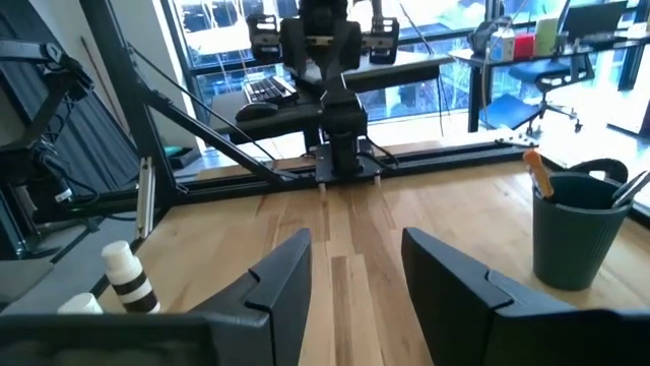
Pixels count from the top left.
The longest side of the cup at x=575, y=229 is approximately 12.0 cm.
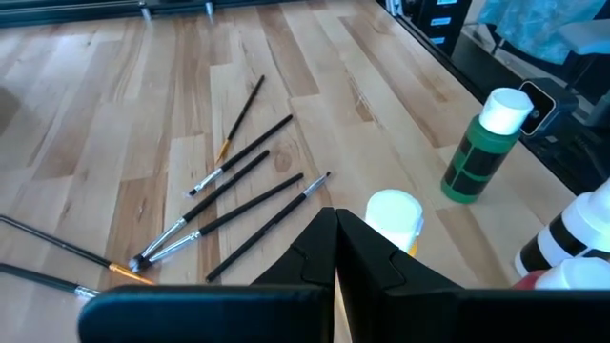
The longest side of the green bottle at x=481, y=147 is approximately 10.1 cm.
